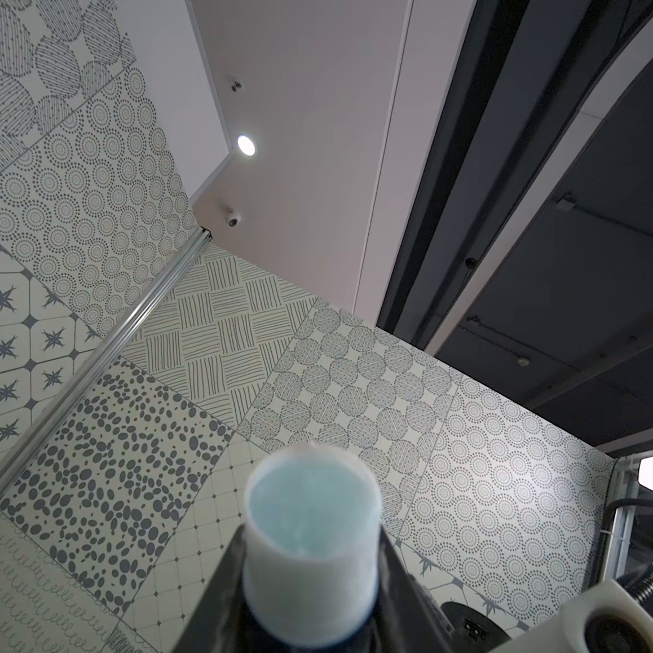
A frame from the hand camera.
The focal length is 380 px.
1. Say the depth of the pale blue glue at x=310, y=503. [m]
0.066 m
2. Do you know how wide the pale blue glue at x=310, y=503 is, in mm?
18 mm
